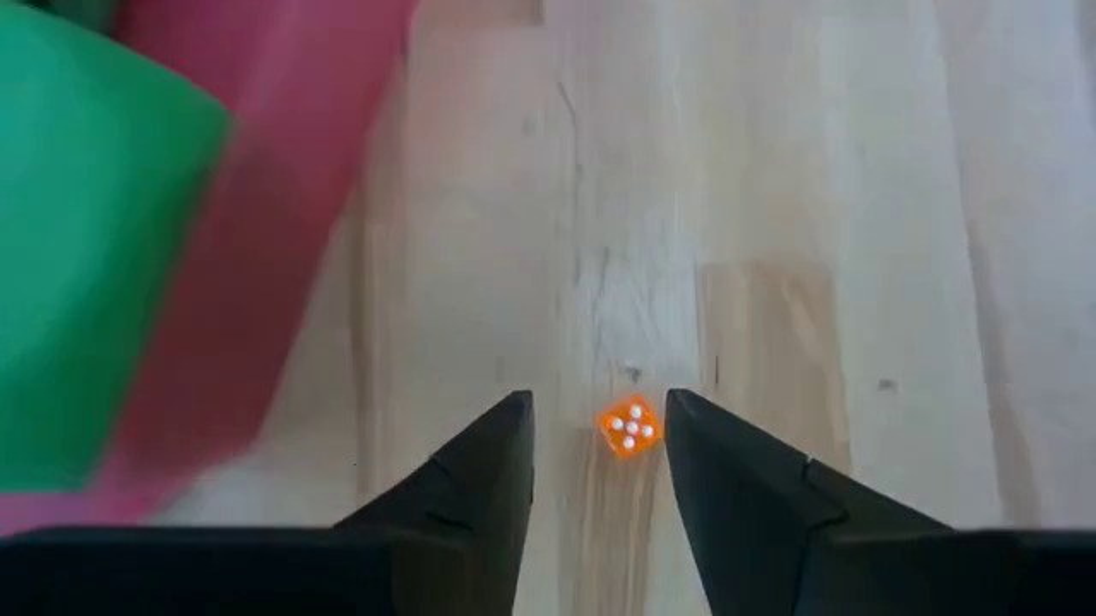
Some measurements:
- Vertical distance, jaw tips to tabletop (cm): 5.3
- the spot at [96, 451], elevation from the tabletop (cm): 6.8
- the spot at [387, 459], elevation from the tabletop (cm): 0.0
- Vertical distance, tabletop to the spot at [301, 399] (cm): 0.0
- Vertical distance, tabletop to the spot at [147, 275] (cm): 7.1
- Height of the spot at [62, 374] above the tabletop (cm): 7.8
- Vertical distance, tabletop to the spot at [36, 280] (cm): 8.1
